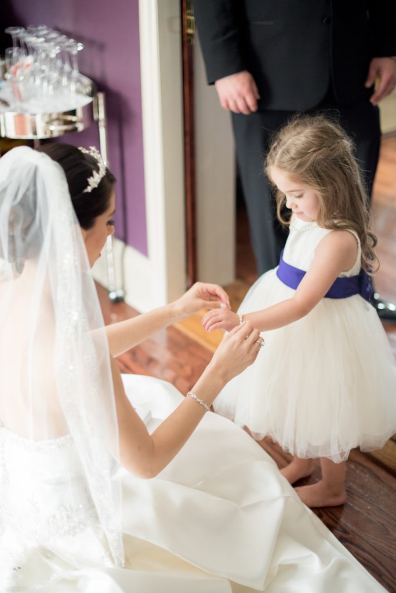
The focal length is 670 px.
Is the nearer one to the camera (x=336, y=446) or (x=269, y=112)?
(x=336, y=446)

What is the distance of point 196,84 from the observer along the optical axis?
8.63 feet

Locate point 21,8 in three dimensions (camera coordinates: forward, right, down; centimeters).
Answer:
(316, -83, -135)

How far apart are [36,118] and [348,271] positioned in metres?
1.35

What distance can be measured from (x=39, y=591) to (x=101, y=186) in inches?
30.4

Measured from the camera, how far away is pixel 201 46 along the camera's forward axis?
2.19 m

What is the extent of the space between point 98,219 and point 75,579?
2.28 ft

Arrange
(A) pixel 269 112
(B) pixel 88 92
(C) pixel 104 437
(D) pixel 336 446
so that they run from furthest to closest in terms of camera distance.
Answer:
(B) pixel 88 92 → (A) pixel 269 112 → (D) pixel 336 446 → (C) pixel 104 437

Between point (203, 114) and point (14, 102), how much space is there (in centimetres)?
74

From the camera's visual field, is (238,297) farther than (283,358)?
Yes

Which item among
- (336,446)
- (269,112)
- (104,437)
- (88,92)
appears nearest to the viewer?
(104,437)

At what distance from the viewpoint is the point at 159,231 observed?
109 inches

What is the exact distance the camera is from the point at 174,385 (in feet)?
8.09

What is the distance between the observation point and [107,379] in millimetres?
1224

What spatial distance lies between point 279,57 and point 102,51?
955 millimetres

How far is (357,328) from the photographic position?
1740 millimetres

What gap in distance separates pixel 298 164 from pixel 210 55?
739 mm

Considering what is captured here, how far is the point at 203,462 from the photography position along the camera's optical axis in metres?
1.60

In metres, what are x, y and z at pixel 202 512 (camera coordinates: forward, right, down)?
(1.46, 0.01, 0.47)

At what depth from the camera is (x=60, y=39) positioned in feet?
8.62

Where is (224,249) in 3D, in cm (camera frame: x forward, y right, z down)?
(304, 12, -21)

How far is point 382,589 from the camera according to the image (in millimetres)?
1396
